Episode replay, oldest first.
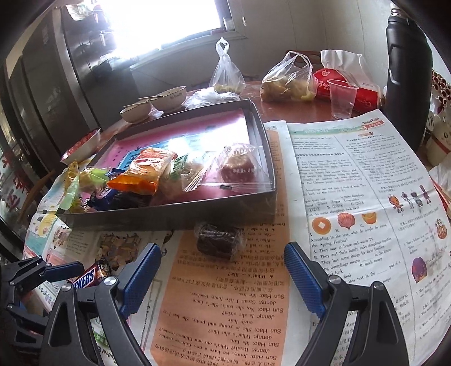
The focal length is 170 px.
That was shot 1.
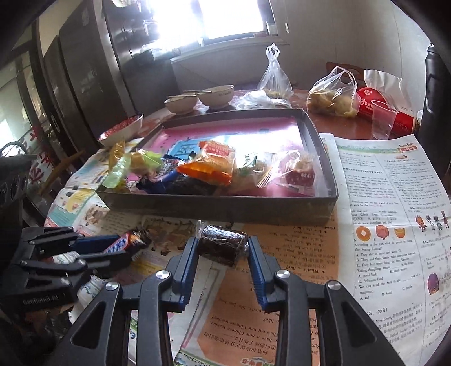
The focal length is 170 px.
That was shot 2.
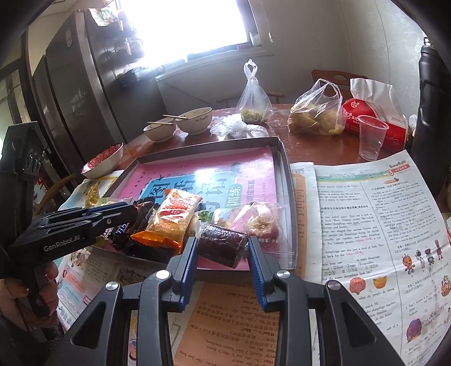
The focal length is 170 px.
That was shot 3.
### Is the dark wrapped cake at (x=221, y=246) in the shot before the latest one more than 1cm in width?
yes

